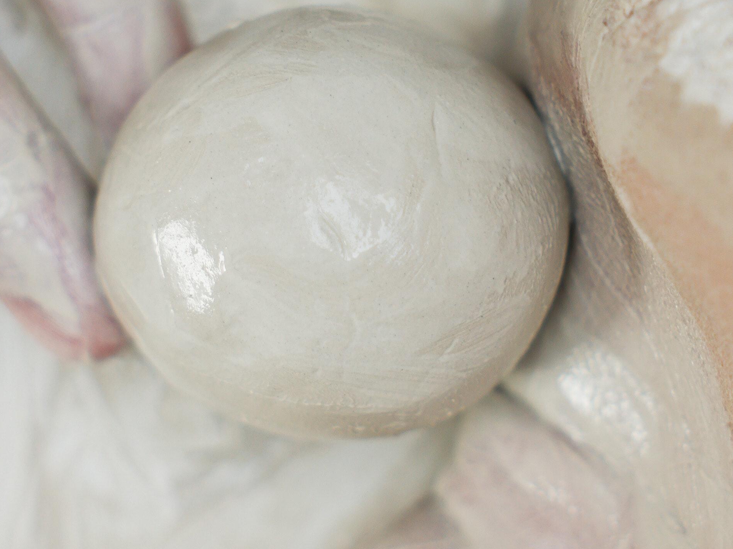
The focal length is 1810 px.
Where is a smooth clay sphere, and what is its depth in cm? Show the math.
Location: (332, 224)
Opposite edges: (99, 210), (565, 237)
Size in the image = √((565 - 99)² + (237 - 210)²) = 467 px
Actual size ≈ 5.9 cm
Depth = focal length · actual size / size in the image = 1810 · 5.9 / 467 = 22.9 cm
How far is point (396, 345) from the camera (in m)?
0.228
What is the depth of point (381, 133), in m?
0.228
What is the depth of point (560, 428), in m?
0.252
